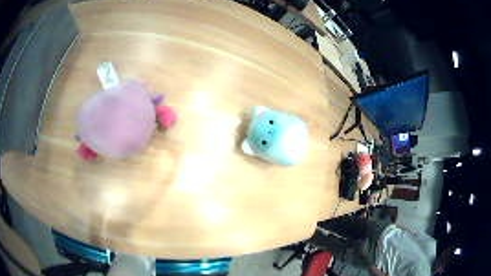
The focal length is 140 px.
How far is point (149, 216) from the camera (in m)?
0.22
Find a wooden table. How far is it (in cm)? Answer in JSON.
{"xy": [196, 192], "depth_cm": 25.4}
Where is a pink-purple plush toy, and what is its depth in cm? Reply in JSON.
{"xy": [116, 119], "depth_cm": 14.3}
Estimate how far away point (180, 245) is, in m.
0.23
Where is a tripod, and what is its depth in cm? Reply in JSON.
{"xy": [349, 117], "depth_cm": 54.1}
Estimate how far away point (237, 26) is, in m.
0.31
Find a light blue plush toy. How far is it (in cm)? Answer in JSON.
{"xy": [275, 136], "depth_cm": 22.4}
